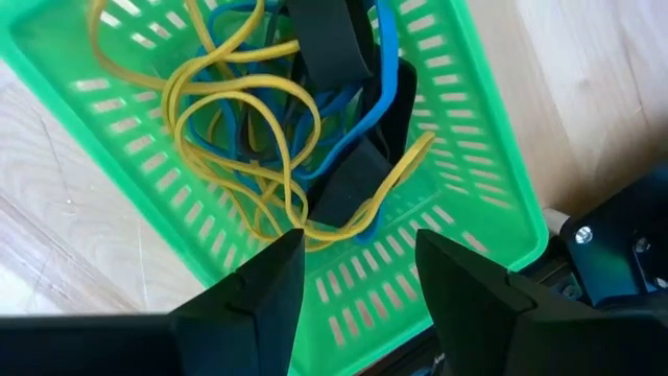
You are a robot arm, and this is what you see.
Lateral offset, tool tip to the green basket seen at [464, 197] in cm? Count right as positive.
5.1

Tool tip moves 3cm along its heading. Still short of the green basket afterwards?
yes

